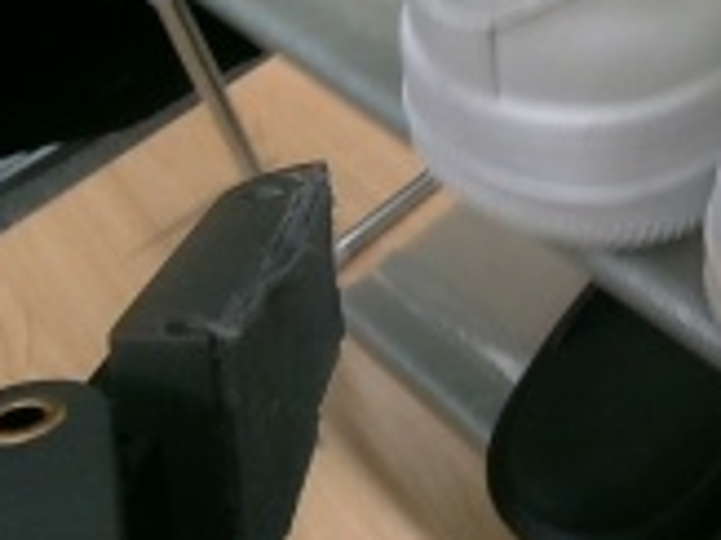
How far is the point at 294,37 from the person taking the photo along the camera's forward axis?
0.288 m

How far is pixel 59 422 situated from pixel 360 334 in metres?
0.374

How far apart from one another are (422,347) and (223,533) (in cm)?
35.7

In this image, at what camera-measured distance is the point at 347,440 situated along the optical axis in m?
0.422

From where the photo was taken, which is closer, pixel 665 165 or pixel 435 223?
pixel 665 165

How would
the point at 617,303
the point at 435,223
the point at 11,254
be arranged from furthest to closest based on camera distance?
the point at 11,254
the point at 435,223
the point at 617,303

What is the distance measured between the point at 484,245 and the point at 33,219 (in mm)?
255

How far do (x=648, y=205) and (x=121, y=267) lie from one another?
355 mm

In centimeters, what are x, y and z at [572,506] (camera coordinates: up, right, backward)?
(-8.3, 7.5, -33.8)

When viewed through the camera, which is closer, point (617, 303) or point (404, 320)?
point (617, 303)

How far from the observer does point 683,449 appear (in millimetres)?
337

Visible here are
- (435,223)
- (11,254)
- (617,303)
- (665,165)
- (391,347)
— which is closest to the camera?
(665,165)

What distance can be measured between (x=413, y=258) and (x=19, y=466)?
39.7 centimetres

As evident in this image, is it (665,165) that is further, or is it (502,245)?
(502,245)

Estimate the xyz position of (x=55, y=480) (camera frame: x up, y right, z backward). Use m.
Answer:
(-0.013, -0.019, -0.067)

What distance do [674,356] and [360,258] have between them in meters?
0.171

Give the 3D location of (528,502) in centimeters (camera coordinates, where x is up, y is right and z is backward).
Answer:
(-8.2, 6.0, -34.6)

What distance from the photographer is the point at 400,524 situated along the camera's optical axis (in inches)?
15.46

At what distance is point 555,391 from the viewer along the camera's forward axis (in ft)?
1.199

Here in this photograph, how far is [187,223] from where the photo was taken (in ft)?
1.718

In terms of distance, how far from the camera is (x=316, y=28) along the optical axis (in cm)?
28.6

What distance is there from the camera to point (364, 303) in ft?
1.486

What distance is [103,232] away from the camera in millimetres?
536
